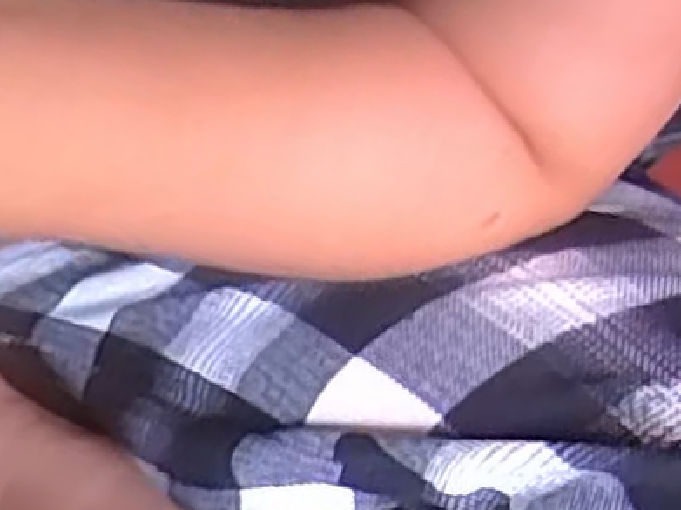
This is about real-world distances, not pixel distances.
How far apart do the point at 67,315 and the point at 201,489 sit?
0.10 m

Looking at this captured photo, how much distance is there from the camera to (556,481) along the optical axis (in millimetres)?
283

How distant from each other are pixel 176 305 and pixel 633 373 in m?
0.15

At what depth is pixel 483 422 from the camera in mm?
295

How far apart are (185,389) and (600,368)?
0.453ft

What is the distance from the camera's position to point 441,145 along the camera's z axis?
0.29 m

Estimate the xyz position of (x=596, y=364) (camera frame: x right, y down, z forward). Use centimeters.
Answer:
(6.3, 2.7, 28.7)

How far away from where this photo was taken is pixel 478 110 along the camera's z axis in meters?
0.29

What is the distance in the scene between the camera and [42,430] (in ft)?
1.34

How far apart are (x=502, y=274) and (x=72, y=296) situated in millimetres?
161

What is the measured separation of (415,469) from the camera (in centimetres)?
29.3

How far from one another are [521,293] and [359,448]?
5.8 centimetres

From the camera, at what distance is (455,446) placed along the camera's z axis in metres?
0.29

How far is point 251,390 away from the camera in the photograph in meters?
0.35

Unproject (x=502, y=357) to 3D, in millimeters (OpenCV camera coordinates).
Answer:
(41, 26, 300)

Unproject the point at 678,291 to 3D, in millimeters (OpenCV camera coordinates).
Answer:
(86, 9, 298)

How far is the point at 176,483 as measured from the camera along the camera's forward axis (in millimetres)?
351
